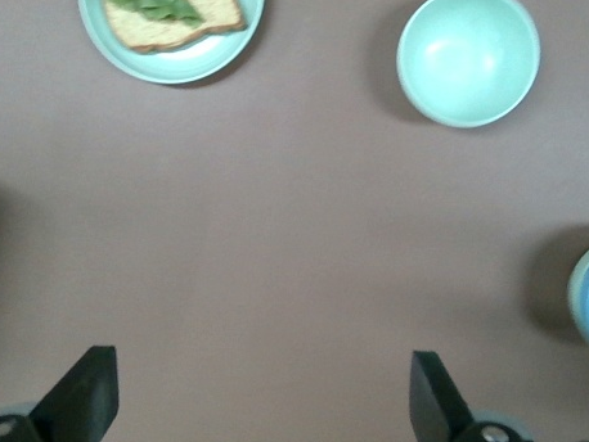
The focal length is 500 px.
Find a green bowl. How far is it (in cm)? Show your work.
Pixel: (470, 43)
Endpoints: (398, 55), (539, 55)
Apparent size = 539 - 398 = 141 px
Physical size: about 13.6 cm
Depth = focal length * physical size / apparent size = 500 * 13.6 / 141 = 48.2 cm
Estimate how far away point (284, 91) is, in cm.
55.3
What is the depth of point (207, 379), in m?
0.589
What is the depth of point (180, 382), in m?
0.592
